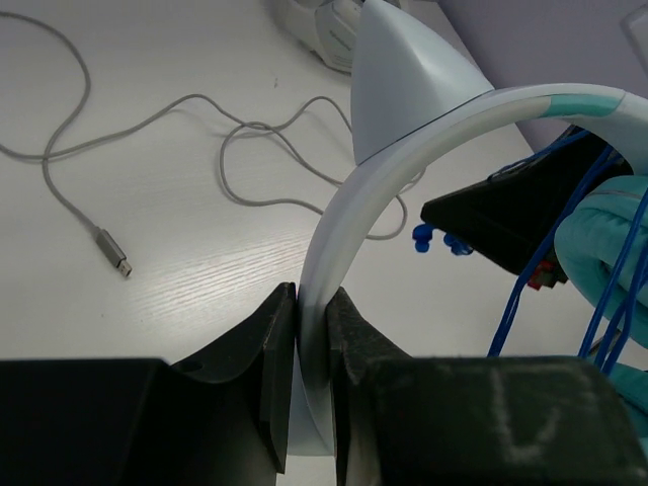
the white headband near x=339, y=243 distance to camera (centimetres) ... 11.9
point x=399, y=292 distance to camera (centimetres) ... 48.6
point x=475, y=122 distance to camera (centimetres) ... 11.3
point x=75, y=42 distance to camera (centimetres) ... 45.1
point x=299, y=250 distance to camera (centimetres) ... 45.5
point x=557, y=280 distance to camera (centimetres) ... 23.2
